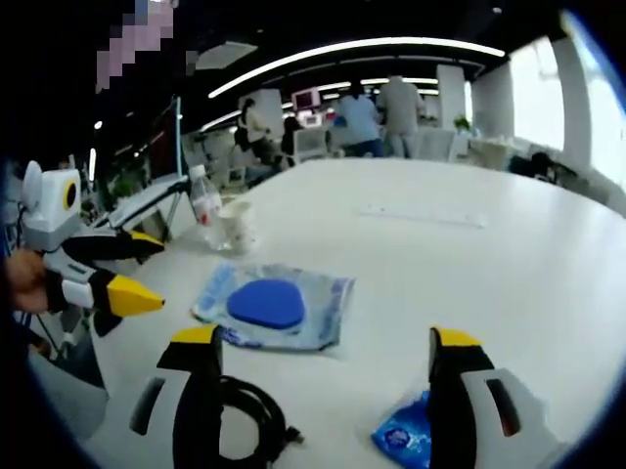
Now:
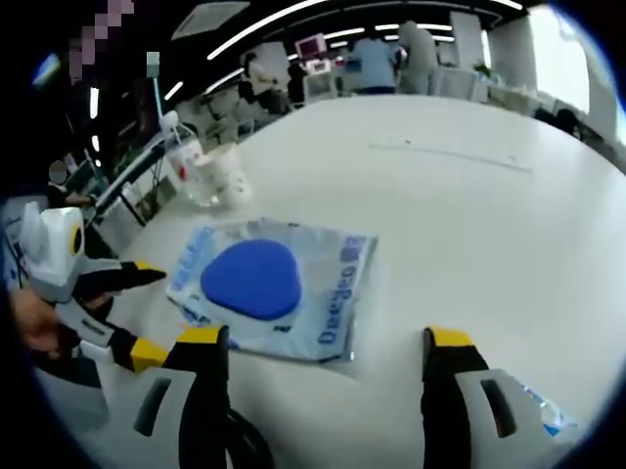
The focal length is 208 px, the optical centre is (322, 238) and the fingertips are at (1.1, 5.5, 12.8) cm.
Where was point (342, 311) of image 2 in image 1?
[333, 320]
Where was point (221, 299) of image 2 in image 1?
[245, 316]
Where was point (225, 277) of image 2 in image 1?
[247, 302]
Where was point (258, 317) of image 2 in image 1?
[274, 326]
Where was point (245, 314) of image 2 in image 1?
[264, 325]
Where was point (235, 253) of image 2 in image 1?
[254, 287]
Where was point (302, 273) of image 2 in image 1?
[306, 299]
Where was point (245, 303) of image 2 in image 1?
[264, 318]
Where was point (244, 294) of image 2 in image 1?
[263, 313]
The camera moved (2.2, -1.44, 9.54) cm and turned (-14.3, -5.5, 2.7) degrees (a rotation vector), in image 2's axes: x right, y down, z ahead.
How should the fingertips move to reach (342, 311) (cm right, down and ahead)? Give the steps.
Same point in image 1: (333, 320)
Lens distortion: small
Without the rotation = (333, 320) rotated by (14.3, 5.5, -2.7) degrees = (354, 264)
Shift in y = 264 - 311 = -47 px
Pixels from centre = 264 - 238 = 26 px
Depth = (focal length × move down - pixels from centre × move ahead) / shift = (208 × (-1.44) - 26 × 9.54) / (-47) = (-299.52 - 248.04) / (-47) = -547.56 / (-47) = 11.7 cm
Right of the camera ≈ 1.2 cm
Down from the camera ≈ 4.4 cm
Offset = (right, down, depth) - fingertips = (1.2, 4.4, 11.7) - (1.1, 5.5, 12.8) = (0.1, -1.1, -1.1) cm
Between the fingers? maybe
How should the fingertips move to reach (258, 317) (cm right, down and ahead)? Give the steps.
Same point in image 1: (274, 326)
Lens distortion: too large to triangulate
Depth ≈ 14.5 cm
Right of the camera ≈ -4.9 cm
Down from the camera ≈ 6.0 cm
Offset = (right, down, depth) - fingertips = (-4.9, 6.0, 14.5) - (1.1, 5.5, 12.8) = (-6.0, 0.5, 1.7) cm
Between the fingers? no
